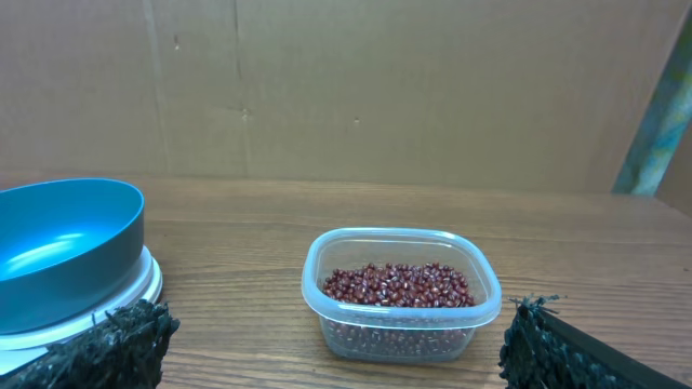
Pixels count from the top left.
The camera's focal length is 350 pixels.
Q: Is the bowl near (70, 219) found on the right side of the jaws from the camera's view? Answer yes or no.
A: no
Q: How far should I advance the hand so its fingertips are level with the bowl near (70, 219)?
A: 245 millimeters
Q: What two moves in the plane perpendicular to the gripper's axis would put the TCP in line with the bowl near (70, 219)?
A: left 287 millimeters and down 106 millimeters
